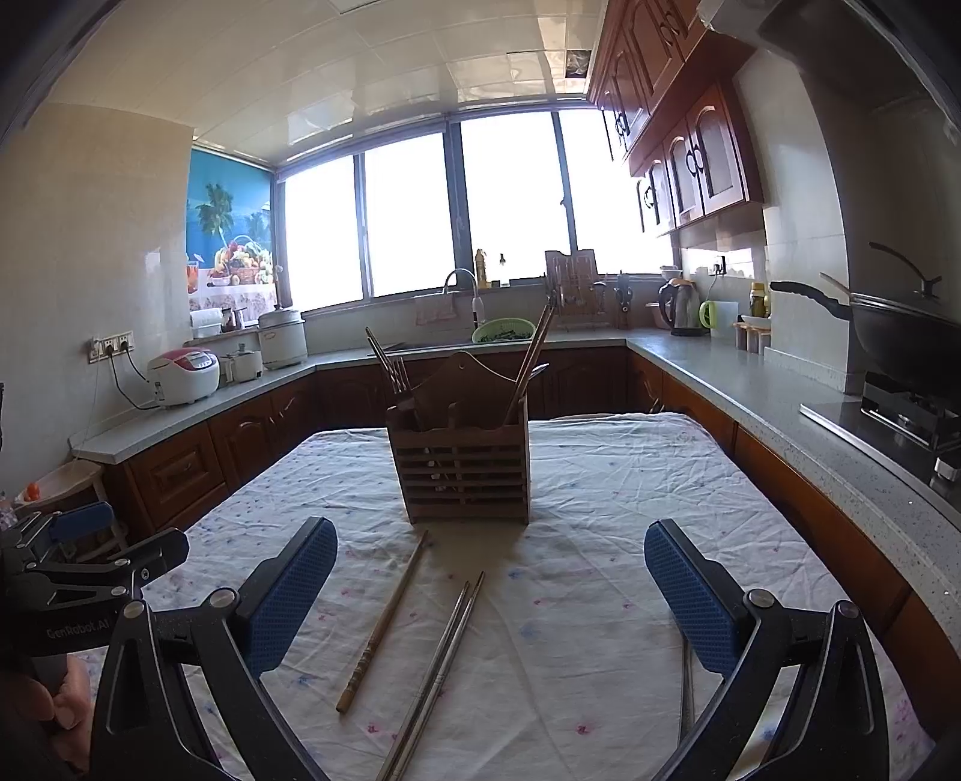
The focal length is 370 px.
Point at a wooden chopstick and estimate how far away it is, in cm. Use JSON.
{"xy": [388, 611], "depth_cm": 27.6}
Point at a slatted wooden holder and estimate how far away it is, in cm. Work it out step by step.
Pixel: (451, 473)
Opposite edges: (397, 471), (529, 460)
Size in pixels = √((529 - 397)² + (471 - 460)²) = 132 px
Physical size ≈ 14.6 cm
Distance = focal length · physical size / size in pixels = 370 · 14.6 / 132 = 40.9 cm
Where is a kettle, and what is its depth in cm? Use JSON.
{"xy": [679, 299], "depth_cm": 138.0}
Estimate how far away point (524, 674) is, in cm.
21.0
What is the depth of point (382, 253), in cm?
219.1
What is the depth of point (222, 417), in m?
1.062
